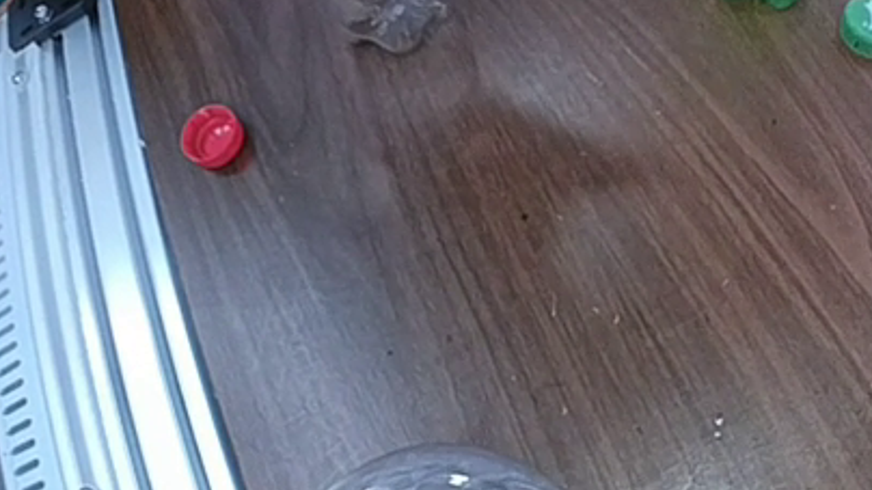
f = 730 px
Which side of the image has the red cap at pixel (210, 139) in it, left or right?
=> left
Sharing only one half of the picture, right or left, which half would mostly leave out the red cap at pixel (210, 139)?
=> right
